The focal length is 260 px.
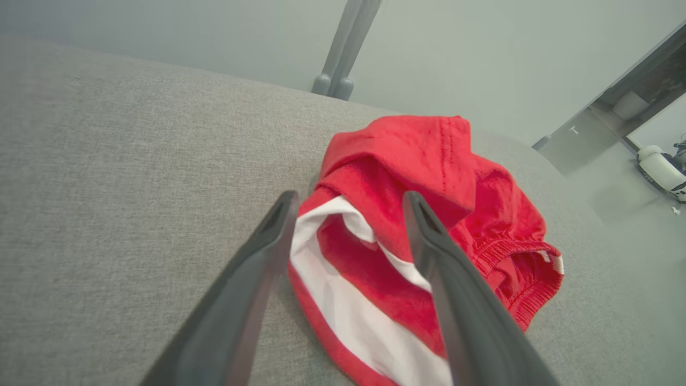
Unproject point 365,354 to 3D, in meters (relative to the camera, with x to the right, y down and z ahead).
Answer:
(0.013, 0.101, 0.150)

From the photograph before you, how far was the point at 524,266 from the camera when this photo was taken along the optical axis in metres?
0.24

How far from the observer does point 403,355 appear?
146 mm

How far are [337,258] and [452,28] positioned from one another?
2.167 ft

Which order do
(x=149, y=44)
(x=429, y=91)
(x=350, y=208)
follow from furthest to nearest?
(x=429, y=91), (x=149, y=44), (x=350, y=208)

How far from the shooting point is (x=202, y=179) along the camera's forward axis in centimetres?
18.4

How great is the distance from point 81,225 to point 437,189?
0.20m

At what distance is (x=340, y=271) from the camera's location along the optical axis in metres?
0.17

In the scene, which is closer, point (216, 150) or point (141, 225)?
point (141, 225)

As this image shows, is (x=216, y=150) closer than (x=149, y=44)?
Yes

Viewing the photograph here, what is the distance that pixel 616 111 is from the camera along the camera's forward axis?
343.7 cm

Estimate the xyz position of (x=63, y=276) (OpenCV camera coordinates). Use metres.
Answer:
(-0.141, 0.047, 0.122)

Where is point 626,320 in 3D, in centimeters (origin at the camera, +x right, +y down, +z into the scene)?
(34.1, 16.6, 29.1)

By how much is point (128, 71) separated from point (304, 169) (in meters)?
0.19

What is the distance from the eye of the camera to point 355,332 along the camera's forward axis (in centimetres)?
15.3

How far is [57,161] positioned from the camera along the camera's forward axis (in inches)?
6.04

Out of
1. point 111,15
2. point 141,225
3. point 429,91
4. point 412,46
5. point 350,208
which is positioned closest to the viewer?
point 350,208

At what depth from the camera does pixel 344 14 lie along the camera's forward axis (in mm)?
533

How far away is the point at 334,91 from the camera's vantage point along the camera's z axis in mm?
673

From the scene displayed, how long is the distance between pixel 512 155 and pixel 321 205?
447 millimetres

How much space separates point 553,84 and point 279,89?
3.107 ft

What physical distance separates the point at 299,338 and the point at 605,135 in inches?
165.64

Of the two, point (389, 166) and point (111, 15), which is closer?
point (389, 166)
